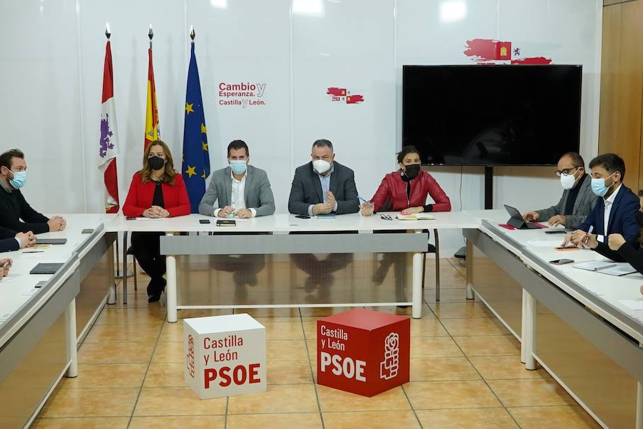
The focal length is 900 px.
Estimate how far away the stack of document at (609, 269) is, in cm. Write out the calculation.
Endpoints: (573, 265), (637, 271)
Physical size ≈ 34.9 cm
Size in the image = √((637 − 573)² + (271 − 265)²) = 64 px
Distance from the camera = focal length × physical size ÷ size in the image = 900 × 34.9 ÷ 64 = 490.8 cm
